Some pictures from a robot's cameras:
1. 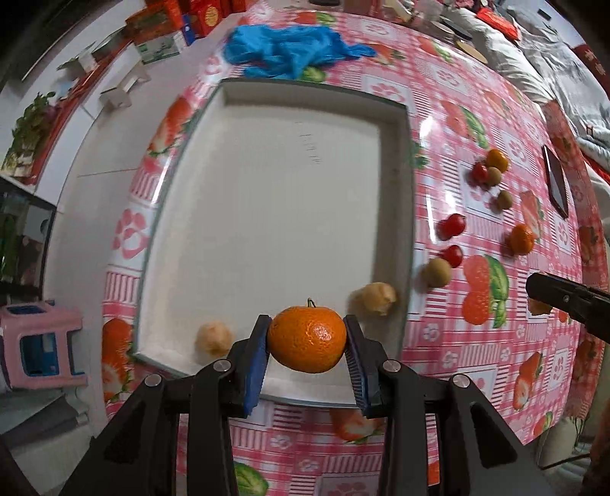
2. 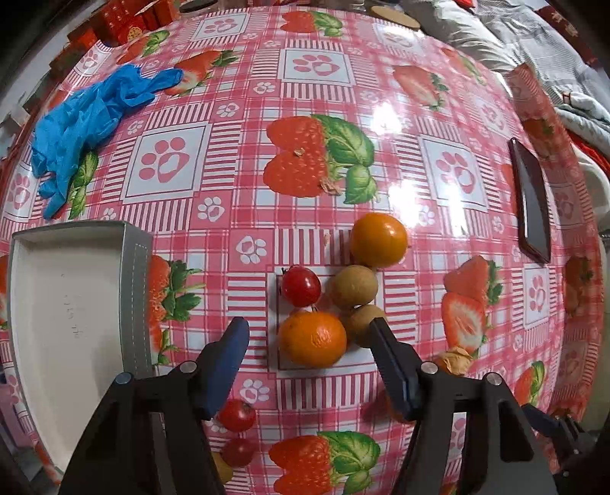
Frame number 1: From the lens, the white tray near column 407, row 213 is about 0.183 metres away.
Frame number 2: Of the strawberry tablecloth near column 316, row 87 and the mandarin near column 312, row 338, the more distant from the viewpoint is the strawberry tablecloth.
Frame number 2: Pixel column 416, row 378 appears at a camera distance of 0.069 metres.
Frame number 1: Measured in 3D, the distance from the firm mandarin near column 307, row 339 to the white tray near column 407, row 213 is 0.143 metres.
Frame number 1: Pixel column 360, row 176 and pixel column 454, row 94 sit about 0.273 metres from each other.
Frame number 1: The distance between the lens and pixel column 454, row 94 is 0.258 metres.
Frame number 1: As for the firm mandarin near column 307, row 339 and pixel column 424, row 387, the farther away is the firm mandarin near column 307, row 339.
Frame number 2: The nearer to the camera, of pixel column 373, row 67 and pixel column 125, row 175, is pixel column 125, row 175.
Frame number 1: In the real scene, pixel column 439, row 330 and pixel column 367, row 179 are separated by 0.163 metres, point to point.
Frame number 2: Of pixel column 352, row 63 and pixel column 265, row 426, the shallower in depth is pixel column 265, row 426.
